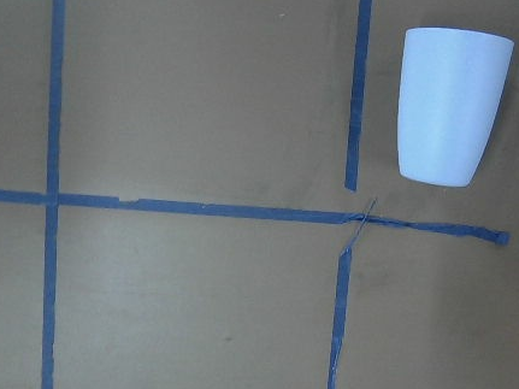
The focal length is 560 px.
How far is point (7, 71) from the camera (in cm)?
44.7
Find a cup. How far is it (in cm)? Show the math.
Location: (455, 106)
Edge pixels: (441, 186), (460, 29)
Apparent size = √((460 − 441)² + (186 − 29)²) = 158 px
True size ≈ 11.0 cm
Depth = focal length × true size ÷ apparent size = 560 × 11.0 ÷ 158 = 39.0 cm
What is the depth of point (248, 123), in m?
0.454
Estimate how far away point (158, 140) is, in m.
0.454
